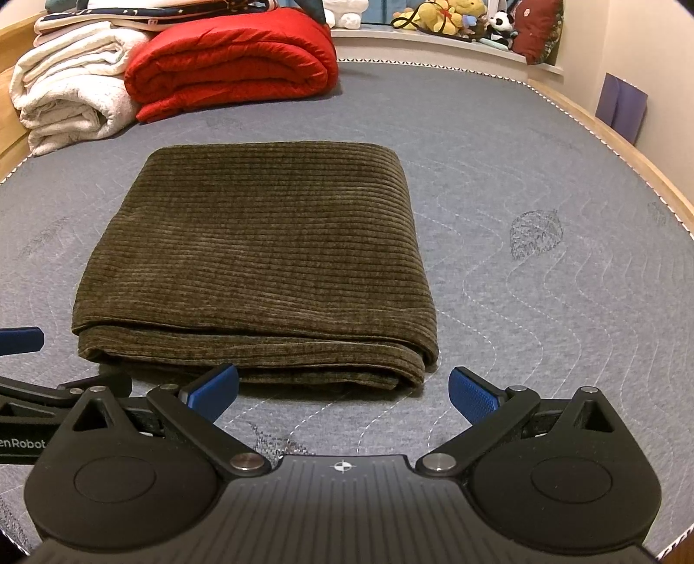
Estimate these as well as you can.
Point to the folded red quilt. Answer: (234, 60)
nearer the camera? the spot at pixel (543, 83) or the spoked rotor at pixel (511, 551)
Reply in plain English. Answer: I can't tell, because I don't see any spoked rotor.
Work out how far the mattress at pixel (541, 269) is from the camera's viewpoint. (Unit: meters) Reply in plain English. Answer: It's roughly 0.327 m from the lens.
